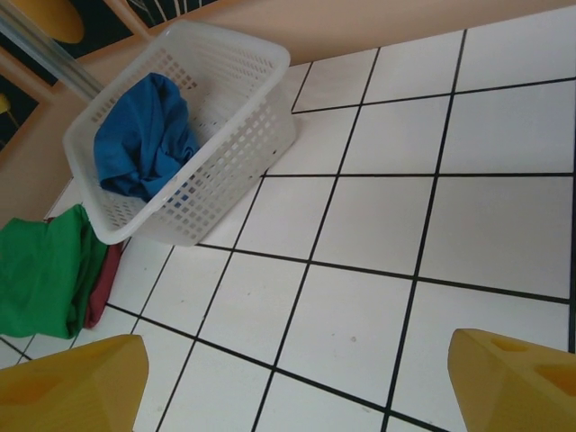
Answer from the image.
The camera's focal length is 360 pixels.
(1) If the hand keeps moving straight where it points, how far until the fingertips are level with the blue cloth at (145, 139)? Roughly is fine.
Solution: 0.38 m.
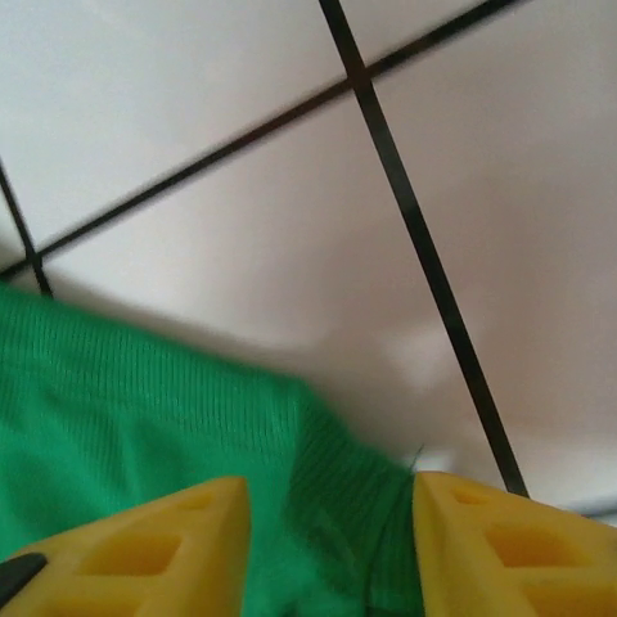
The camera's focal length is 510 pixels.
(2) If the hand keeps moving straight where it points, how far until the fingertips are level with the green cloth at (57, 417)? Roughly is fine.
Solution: 0.04 m.
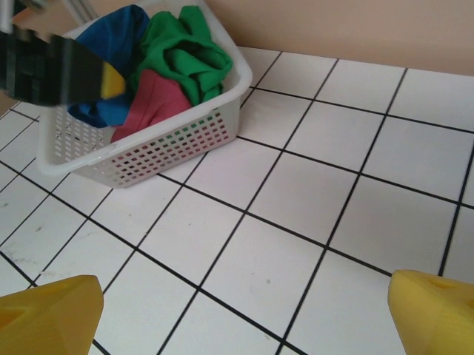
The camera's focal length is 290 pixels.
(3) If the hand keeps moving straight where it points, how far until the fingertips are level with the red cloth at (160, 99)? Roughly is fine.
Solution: 0.29 m.
